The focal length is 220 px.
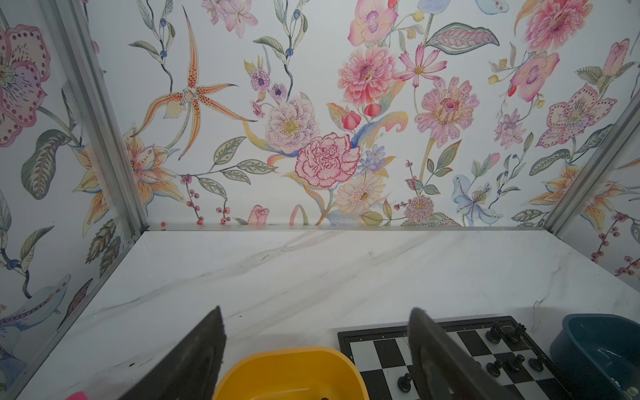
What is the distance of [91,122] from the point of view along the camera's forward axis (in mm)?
404

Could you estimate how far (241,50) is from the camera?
0.418m

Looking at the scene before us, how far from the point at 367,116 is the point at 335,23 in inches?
7.05

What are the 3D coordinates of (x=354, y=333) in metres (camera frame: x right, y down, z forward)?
(0.057, 0.196, 0.339)

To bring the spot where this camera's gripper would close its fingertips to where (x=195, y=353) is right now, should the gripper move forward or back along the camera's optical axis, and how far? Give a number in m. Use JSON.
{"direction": "back", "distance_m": 0.021}

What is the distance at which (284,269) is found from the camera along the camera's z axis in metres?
0.457

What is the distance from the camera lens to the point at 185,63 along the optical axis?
1.356 ft

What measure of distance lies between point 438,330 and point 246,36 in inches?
19.14

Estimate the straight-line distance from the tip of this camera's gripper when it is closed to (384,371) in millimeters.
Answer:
285

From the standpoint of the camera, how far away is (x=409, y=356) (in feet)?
1.054

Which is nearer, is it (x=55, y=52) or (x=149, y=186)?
(x=55, y=52)

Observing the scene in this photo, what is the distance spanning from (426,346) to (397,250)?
1.600 ft

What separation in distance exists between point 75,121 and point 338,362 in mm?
550

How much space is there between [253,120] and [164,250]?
0.313 metres

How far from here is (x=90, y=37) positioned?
0.373 metres

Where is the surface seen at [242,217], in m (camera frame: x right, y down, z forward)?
(-0.191, 0.056, 0.579)

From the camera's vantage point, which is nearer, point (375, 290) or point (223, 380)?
point (223, 380)

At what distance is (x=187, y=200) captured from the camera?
1.765 feet

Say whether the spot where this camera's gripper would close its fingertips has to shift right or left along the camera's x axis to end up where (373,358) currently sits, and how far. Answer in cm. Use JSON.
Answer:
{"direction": "right", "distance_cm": 8.0}

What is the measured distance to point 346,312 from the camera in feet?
1.282

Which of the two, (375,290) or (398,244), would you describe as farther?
(398,244)

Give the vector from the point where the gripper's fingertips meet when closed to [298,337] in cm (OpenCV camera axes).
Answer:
(-2.8, 15.6, 25.4)

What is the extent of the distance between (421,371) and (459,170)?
64.9 centimetres

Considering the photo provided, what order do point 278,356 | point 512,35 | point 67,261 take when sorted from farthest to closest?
point 512,35 > point 67,261 > point 278,356

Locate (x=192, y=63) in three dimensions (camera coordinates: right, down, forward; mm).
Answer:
(-230, -227, 415)

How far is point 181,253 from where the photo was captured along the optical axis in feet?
1.517

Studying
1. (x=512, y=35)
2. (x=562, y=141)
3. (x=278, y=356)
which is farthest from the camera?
(x=562, y=141)
